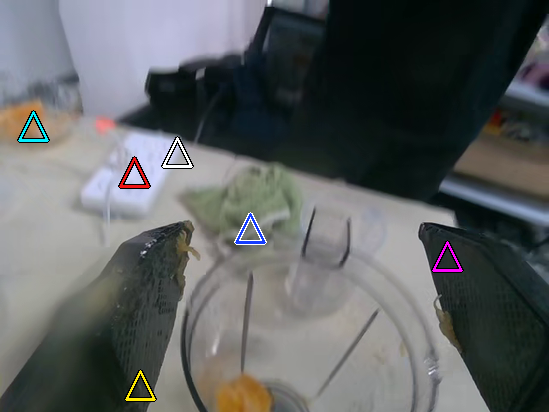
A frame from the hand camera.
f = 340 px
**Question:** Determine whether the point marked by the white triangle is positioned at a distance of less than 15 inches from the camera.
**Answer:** No.

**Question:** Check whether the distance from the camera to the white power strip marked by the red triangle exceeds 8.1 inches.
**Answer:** Yes.

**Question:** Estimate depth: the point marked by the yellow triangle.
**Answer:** About 2.6 inches.

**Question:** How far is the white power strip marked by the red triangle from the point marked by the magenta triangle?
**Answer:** About 18.8 inches.

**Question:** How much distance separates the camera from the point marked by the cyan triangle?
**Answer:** About 20.6 inches.

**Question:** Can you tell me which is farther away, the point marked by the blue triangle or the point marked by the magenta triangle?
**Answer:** The point marked by the blue triangle.

